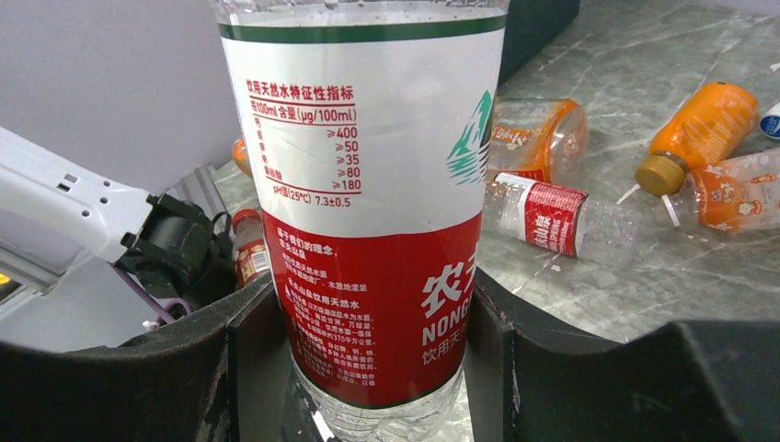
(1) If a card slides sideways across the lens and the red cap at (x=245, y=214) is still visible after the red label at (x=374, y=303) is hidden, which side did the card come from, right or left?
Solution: right
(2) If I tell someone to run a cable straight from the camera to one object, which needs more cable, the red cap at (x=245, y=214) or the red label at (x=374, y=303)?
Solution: the red cap
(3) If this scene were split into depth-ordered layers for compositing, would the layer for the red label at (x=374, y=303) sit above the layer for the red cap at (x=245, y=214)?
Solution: yes
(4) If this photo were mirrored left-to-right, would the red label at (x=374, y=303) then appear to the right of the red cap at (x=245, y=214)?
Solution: no
